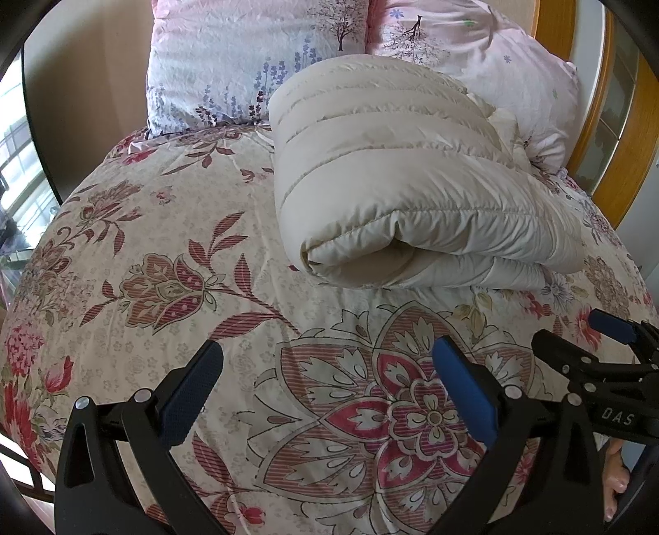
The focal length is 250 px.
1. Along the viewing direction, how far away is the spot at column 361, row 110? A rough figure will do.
156mm
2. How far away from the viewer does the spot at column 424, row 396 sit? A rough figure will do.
136mm
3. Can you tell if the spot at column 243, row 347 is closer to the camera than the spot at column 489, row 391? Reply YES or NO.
NO
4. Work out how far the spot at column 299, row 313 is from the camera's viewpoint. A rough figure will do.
167mm
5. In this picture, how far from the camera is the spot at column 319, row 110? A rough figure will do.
166mm
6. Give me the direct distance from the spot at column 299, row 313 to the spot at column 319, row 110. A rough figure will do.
151mm
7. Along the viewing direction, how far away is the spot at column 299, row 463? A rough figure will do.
112mm
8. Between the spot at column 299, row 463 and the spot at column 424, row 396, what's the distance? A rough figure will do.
86mm
